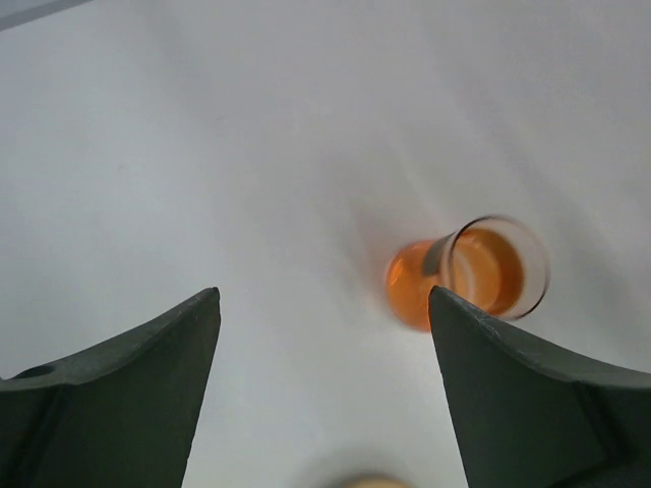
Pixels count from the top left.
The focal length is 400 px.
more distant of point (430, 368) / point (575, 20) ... Point (575, 20)
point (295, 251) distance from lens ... 0.378m
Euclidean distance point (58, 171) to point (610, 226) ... 0.562m
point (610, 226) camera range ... 0.426m
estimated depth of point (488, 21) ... 0.459m
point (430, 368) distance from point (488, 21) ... 0.397m
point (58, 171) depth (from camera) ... 0.366m
